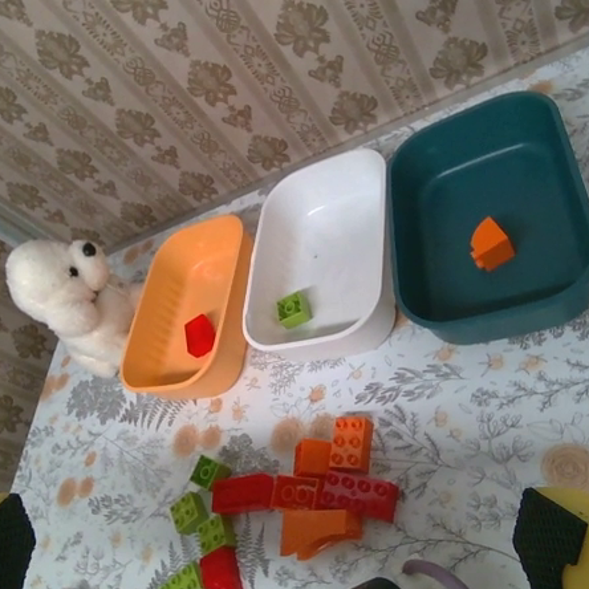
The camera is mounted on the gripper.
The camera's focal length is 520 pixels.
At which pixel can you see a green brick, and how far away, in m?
(295, 308), 0.589 m
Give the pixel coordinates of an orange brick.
(491, 242)
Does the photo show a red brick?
yes
